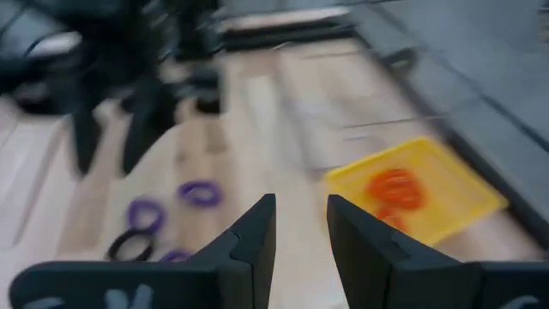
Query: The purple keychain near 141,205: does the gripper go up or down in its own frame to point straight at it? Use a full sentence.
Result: For pointing at the purple keychain near 141,205, the required vertical shift in the gripper frame is down.
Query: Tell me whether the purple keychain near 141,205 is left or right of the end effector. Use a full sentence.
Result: Relative to the end effector, the purple keychain near 141,205 falls on the left.
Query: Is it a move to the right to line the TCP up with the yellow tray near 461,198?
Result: Yes.
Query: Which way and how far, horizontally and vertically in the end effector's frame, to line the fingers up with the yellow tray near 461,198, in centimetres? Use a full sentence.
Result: The alignment correction needed for the yellow tray near 461,198 in the gripper frame is 20.8 centimetres to the right and 10.4 centimetres down.
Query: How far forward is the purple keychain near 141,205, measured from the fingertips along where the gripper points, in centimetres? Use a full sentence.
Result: In the pointing direction, the distance still to close between the jaws and the purple keychain near 141,205 is 21.4 centimetres.
